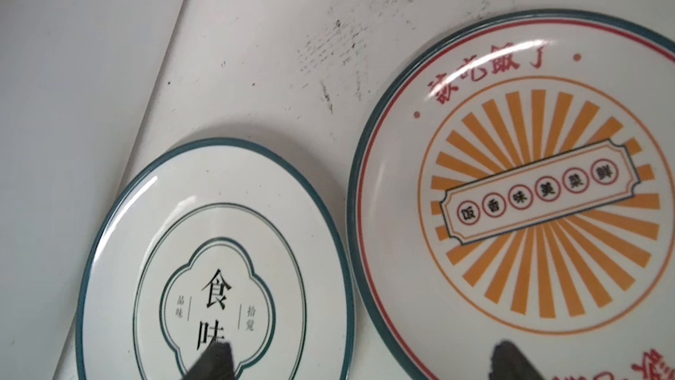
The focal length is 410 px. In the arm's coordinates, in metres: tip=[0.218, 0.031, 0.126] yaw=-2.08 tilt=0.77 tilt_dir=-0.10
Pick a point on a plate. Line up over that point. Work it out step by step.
Plate: at (570, 205)
Going straight down, the gripper lands at: (442, 291)
Offset right in the picture ≈ 0.061 m
Offset up in the picture ≈ 0.038 m
Picture right, in the arm's axes = (cos(yaw), sin(yaw)) = (cos(-2.08), sin(-2.08)) = (-0.487, -0.873)
Picture up, in the arm's axes = (-sin(yaw), cos(yaw)) = (0.873, -0.487)
Move = offset right × picture right + offset up × picture up = 0.061 × (-0.487, -0.873) + 0.038 × (0.873, -0.487) = (0.003, -0.072) m
Goal = tip + move = (0.218, 0.031) + (0.003, -0.072) = (0.221, -0.041) m
Distance to move = √(0.003² + (-0.072)²) = 0.072 m
Lined up before the move (within 0.02 m)? 0.072 ≥ 0.02, so no
